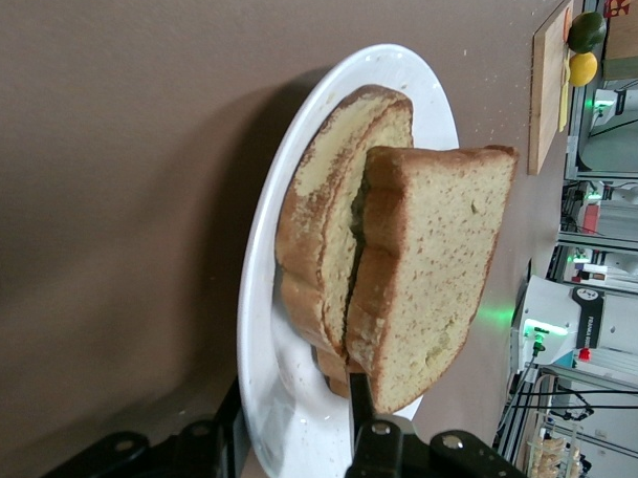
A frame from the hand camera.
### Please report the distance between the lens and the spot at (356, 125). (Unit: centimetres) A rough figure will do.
15 cm.

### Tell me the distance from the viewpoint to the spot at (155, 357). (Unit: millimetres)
133 mm.

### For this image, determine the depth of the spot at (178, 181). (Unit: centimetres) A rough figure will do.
13 cm.

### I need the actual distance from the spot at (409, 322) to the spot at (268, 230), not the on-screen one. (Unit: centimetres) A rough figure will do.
9 cm.

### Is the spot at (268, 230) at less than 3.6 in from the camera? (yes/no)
No.

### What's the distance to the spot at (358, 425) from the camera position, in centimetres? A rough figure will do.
12 cm.

